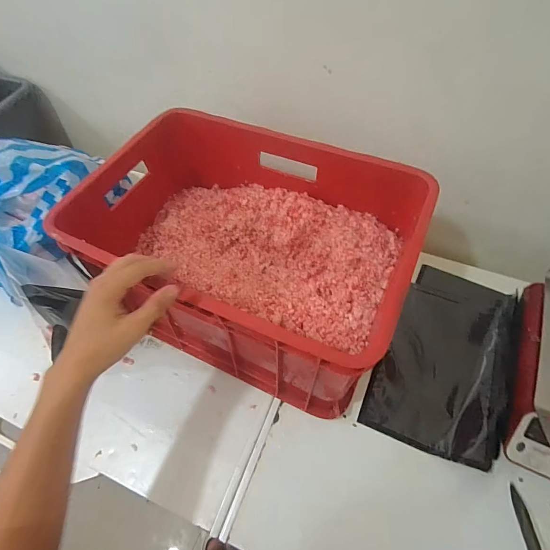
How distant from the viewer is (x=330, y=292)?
24.38 inches

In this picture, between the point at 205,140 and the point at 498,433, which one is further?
the point at 205,140

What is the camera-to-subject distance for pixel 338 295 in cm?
60.2

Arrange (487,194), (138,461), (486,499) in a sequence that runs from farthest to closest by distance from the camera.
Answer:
(487,194), (138,461), (486,499)

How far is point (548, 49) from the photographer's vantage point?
54.9 centimetres

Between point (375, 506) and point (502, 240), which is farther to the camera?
point (502, 240)

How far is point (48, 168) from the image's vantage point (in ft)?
2.01

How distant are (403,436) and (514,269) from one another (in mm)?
453

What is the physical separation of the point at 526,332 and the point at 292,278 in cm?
41.1

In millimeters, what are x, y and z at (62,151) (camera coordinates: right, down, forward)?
(-436, -253, 702)

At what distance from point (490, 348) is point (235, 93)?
0.74 metres

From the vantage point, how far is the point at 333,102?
0.77 m

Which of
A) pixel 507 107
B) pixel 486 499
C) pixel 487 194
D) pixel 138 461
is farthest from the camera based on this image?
pixel 487 194

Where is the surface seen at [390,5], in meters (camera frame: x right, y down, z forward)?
(0.200, -0.469, 0.633)

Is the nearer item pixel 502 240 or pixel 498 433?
pixel 498 433

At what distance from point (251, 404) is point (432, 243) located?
58.0 centimetres

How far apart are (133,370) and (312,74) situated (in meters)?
0.70

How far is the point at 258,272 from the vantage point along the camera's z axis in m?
0.71

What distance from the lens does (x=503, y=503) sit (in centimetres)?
49.8

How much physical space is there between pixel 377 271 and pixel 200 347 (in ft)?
1.09

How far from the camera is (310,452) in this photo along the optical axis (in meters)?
0.57

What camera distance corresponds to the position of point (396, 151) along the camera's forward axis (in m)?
0.79

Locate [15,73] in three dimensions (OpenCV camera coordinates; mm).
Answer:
(-787, -609, 1039)
